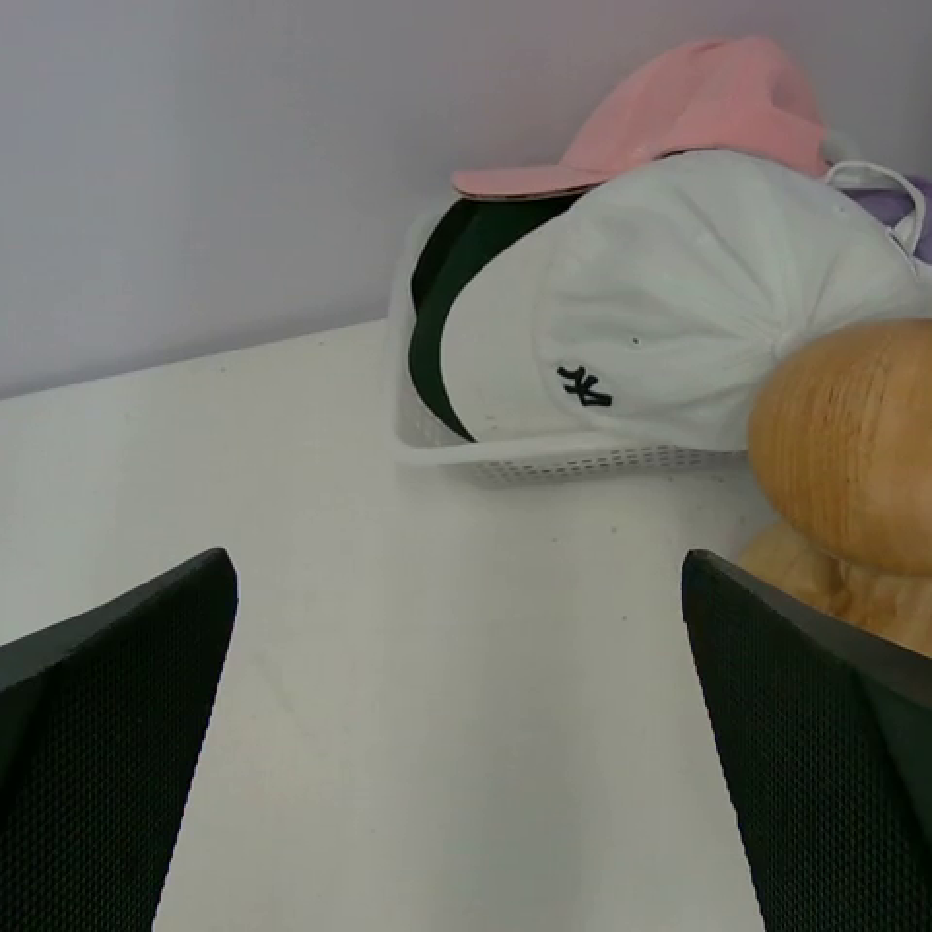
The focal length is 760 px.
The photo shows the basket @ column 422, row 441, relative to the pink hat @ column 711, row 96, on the left.
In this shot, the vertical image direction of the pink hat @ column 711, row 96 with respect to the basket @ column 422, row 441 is up.
